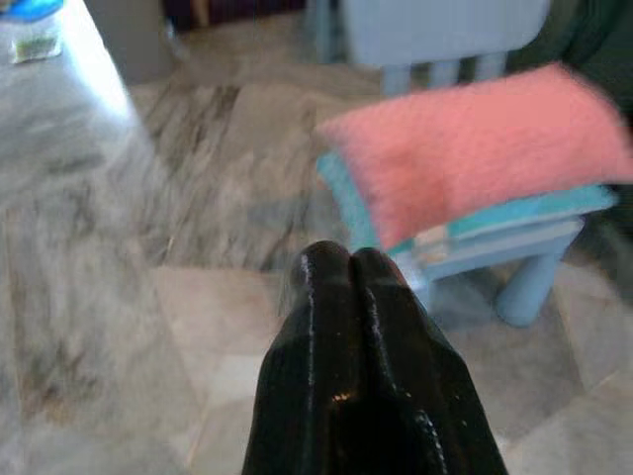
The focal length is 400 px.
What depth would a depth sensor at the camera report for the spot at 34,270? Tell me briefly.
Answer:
The spot at 34,270 sits about 39.5 inches away.
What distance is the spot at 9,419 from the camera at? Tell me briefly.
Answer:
It's 31.3 inches away.
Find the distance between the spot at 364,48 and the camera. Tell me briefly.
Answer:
The camera is 25.5 inches from the spot at 364,48.
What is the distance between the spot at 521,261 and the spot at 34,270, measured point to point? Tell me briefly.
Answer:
Around 44.9 inches.
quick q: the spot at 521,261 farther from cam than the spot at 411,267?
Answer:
Yes
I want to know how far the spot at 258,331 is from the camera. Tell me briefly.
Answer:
I'd estimate 34.6 inches.
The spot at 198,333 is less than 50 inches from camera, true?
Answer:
Yes
